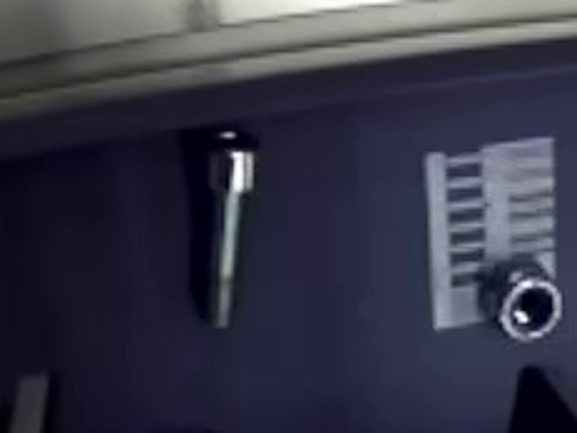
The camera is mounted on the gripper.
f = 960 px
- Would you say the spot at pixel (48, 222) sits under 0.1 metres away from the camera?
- No.
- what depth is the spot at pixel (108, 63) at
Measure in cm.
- Its depth is about 23.0 centimetres.
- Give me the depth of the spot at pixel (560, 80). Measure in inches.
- That's 9.5 inches.
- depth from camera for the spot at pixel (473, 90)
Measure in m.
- Estimated at 0.238 metres.
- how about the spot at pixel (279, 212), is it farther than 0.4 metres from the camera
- No.
